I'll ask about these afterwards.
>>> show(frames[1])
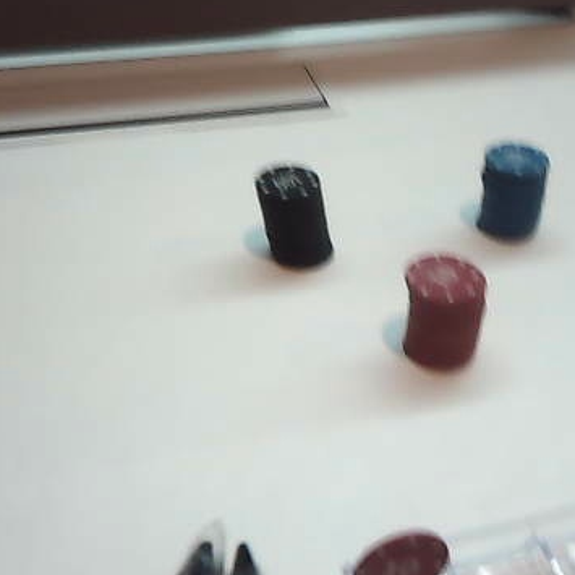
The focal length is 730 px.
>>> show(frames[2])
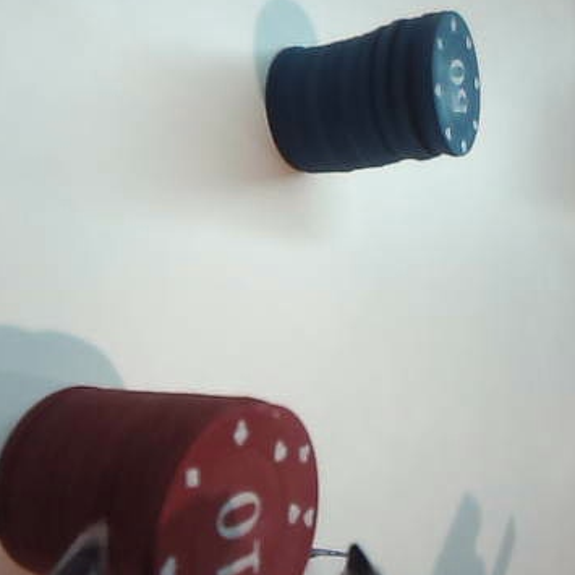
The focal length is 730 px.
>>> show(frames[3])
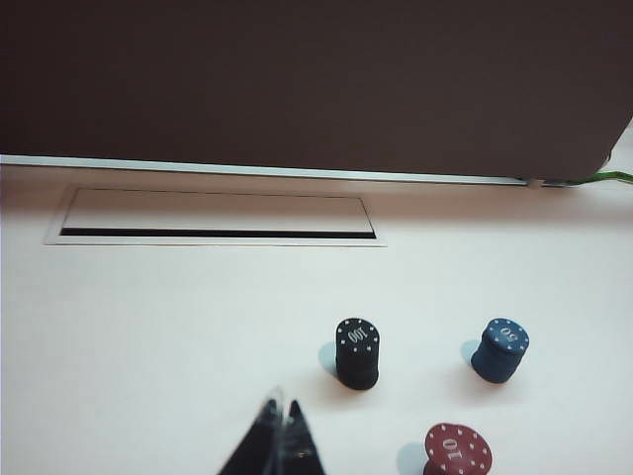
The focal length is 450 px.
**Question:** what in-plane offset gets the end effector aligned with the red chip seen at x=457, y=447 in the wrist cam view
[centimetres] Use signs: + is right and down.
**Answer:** [10.4, 21.1]

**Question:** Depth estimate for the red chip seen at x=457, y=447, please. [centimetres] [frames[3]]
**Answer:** 32.7

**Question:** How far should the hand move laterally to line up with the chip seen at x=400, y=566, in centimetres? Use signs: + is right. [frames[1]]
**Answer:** 4.8

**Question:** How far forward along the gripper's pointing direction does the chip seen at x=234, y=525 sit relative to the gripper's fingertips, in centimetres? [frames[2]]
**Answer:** 1.9

